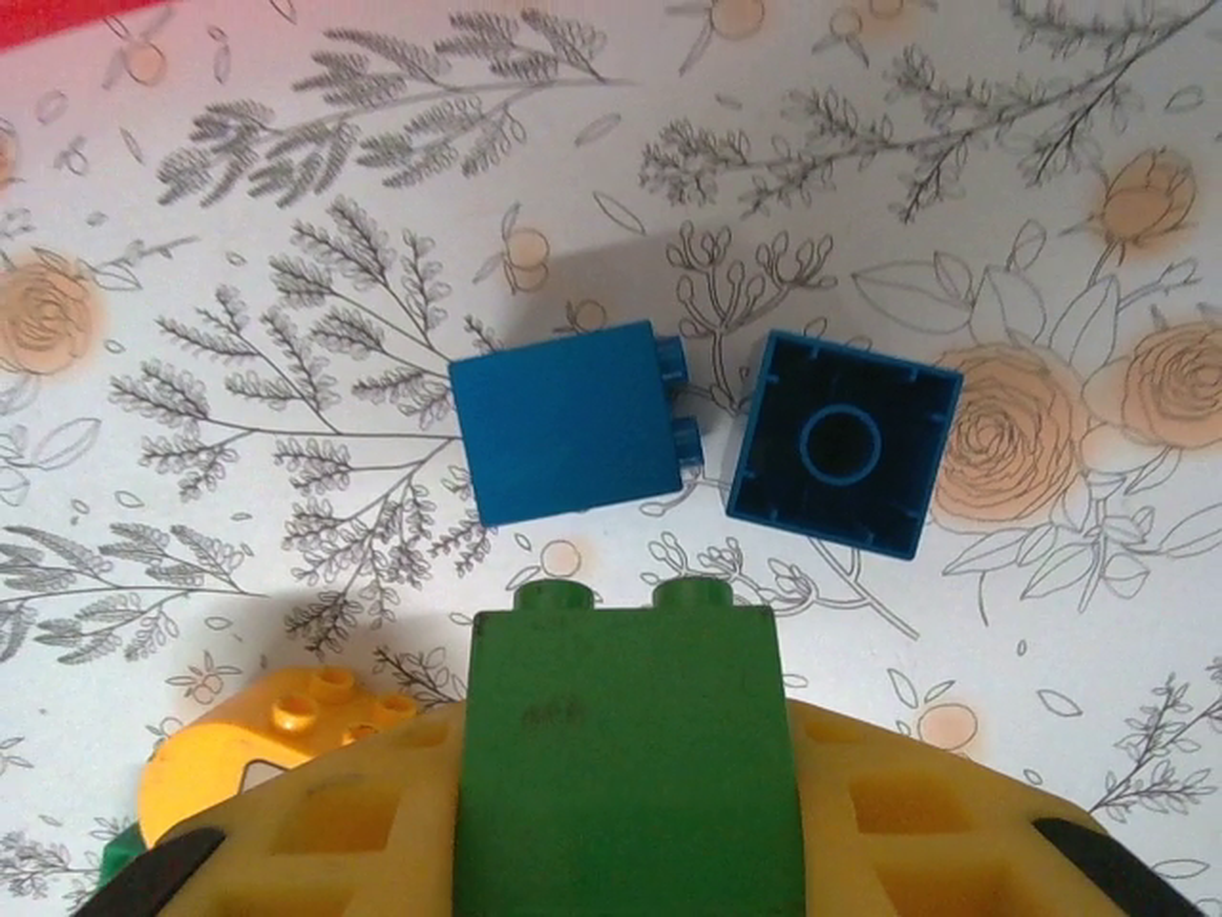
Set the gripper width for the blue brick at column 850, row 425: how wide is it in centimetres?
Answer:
3.1 centimeters
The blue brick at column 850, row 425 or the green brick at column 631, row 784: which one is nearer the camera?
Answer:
The green brick
